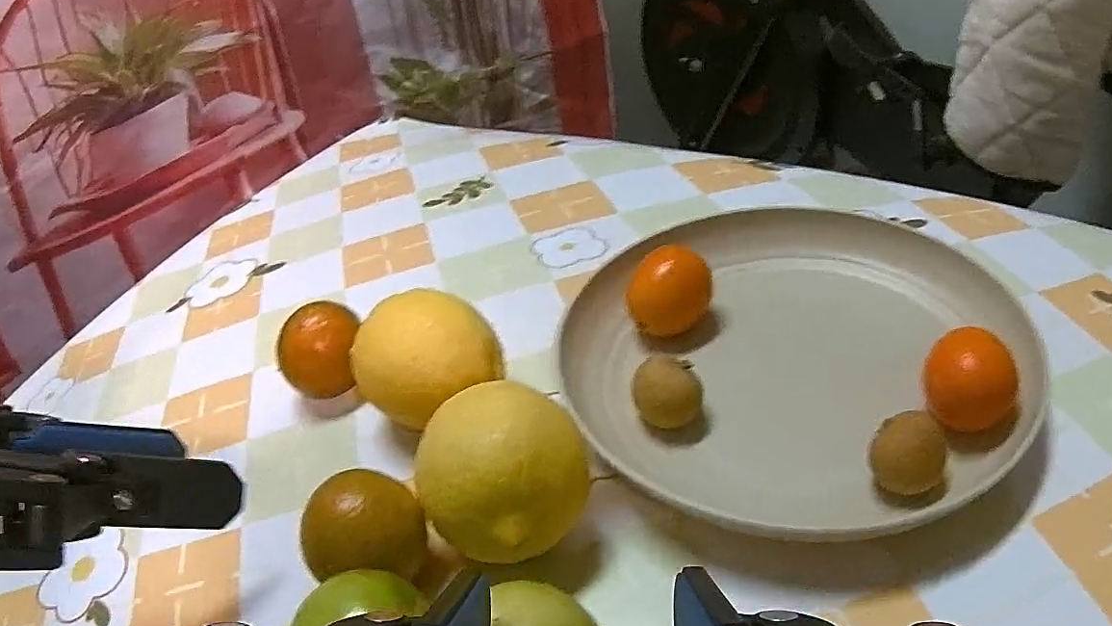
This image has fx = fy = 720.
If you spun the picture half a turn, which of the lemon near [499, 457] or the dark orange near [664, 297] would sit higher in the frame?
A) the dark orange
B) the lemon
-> B
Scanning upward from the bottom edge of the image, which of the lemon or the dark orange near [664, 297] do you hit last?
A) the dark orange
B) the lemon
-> A
